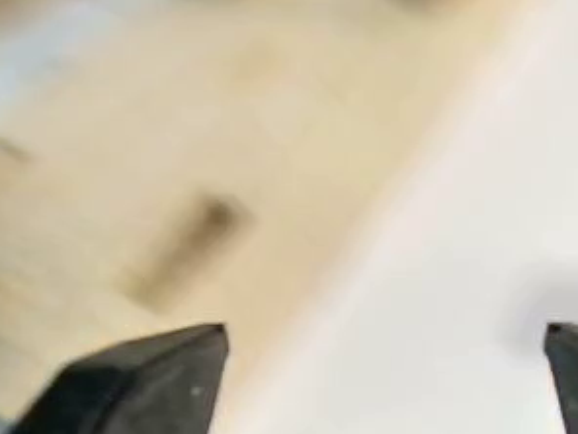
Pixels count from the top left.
Input: Depth to the point at (278, 272), please.
Output: 16.4 cm
Input: Distance, the point at (223, 221) to the point at (125, 315)?
Output: 3.9 cm
Input: Depth ordering question: the point at (206, 333) in front of the point at (223, 221) relative to the camera?
Output: Yes
Input: The point at (182, 425) closer than the point at (125, 315)?
Output: Yes
